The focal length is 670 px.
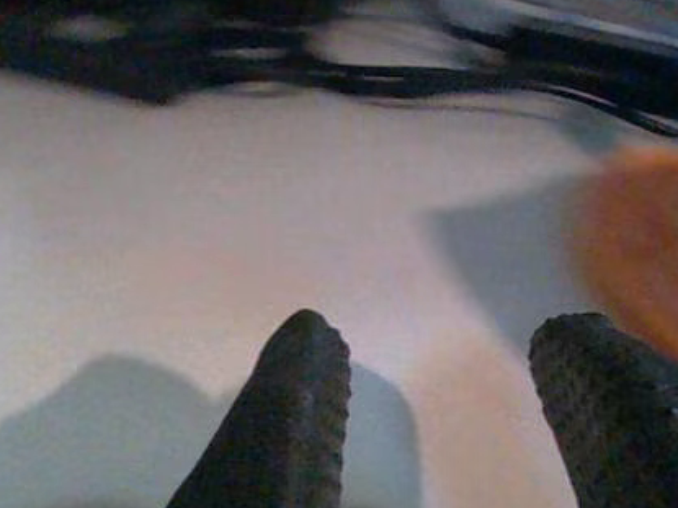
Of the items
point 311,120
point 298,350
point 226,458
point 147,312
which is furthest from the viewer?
point 311,120

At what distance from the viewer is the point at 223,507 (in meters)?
0.06

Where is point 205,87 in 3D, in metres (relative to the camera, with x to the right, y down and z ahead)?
(-0.050, -0.063, 0.259)

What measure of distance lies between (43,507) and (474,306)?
0.327 ft

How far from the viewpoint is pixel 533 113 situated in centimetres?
29.1

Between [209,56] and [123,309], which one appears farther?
[209,56]

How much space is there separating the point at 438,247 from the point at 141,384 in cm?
8.8

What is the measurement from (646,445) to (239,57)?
0.25m

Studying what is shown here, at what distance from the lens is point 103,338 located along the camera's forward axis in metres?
0.14

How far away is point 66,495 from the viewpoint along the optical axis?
0.10 meters

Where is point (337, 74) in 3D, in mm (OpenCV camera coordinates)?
(0, -74, 281)

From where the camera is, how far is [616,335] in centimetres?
8.4

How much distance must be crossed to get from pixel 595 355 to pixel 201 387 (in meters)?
0.08

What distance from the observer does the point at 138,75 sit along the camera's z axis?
24.3 cm

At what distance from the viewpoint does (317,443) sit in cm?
7.0

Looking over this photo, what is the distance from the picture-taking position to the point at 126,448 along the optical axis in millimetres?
114

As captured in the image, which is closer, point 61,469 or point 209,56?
point 61,469

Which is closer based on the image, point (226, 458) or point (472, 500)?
point (226, 458)

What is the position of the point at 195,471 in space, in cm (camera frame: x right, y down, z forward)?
(-1.4, 2.2, 6.6)

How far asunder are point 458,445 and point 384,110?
0.17m

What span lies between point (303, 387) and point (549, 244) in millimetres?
131

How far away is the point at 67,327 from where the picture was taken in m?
0.14

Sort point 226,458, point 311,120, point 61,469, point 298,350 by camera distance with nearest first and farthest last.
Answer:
point 226,458 → point 298,350 → point 61,469 → point 311,120
